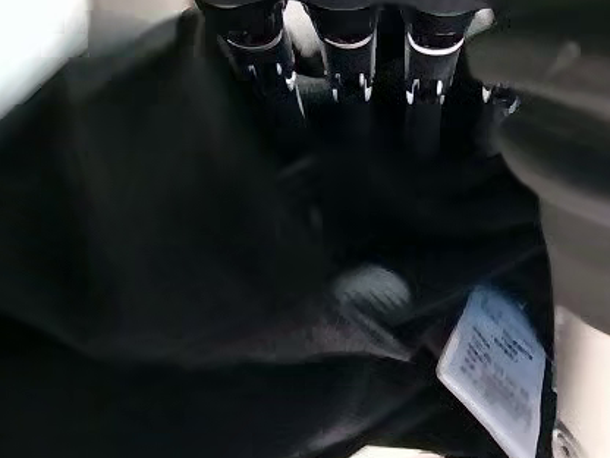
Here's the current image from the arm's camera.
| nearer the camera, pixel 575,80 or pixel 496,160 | pixel 575,80 |
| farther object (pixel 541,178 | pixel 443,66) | pixel 443,66 |
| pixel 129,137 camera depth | 117 millimeters |
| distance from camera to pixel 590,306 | 61 millimeters |
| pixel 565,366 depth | 70 millimeters |
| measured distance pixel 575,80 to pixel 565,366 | 47 millimeters |
